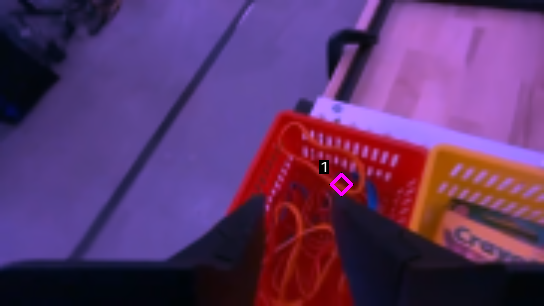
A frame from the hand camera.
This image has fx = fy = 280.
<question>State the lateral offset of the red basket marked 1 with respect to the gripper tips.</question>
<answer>4.4 cm right</answer>
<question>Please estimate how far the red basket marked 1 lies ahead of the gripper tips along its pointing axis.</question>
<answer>10.7 cm</answer>
